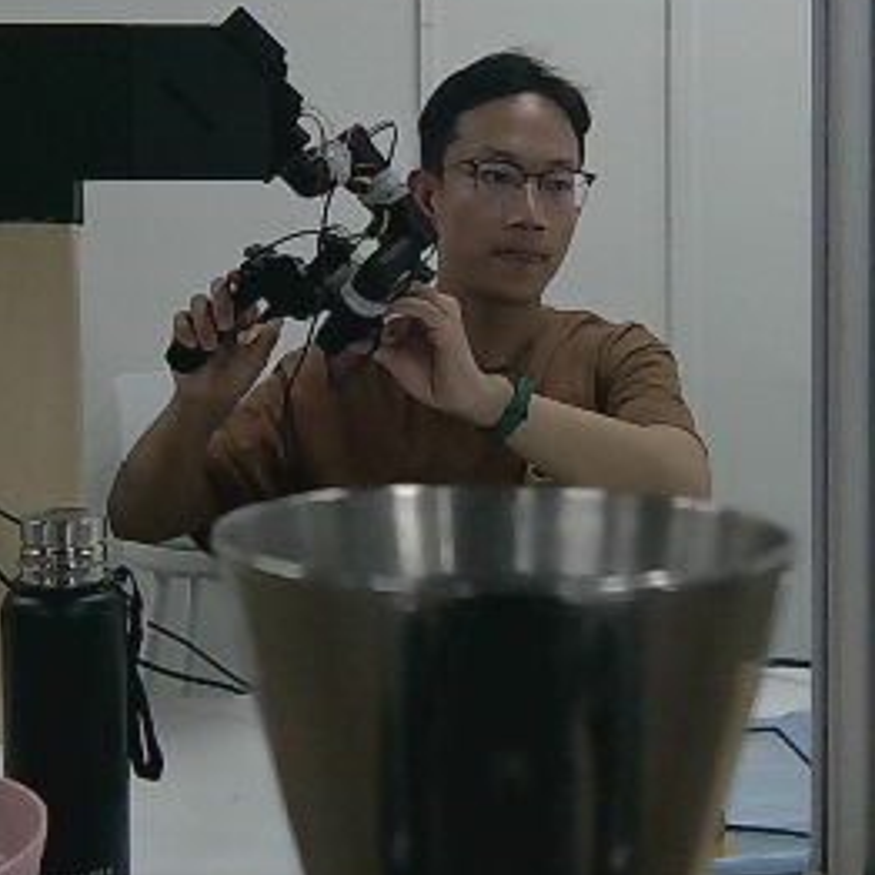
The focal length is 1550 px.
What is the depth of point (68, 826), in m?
0.867
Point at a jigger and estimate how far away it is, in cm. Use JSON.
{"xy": [505, 672], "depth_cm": 13.7}
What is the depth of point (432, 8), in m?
2.536
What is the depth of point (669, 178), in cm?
258.1
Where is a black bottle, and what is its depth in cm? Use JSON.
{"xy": [68, 612], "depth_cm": 86.5}
